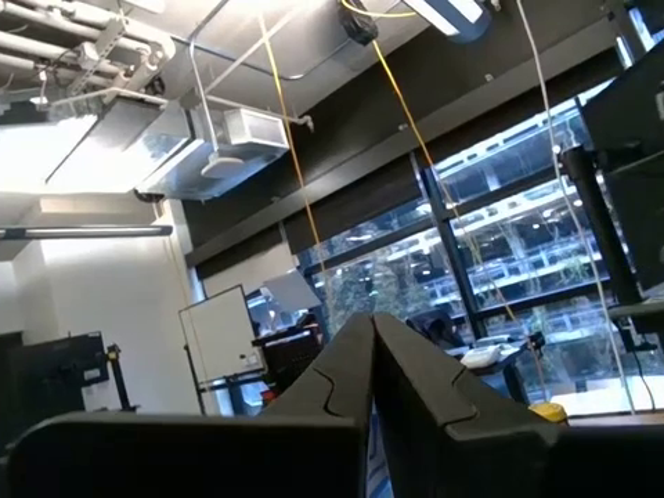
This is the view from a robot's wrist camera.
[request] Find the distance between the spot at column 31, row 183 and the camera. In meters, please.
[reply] 3.64 meters
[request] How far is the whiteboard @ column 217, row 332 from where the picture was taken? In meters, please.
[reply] 4.39 meters
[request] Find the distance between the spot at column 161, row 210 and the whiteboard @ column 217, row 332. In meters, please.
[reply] 1.49 meters
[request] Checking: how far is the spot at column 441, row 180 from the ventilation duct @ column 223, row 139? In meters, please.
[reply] 1.78 meters
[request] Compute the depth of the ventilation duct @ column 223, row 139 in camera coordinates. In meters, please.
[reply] 3.63 meters
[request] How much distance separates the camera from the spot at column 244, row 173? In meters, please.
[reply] 4.21 meters
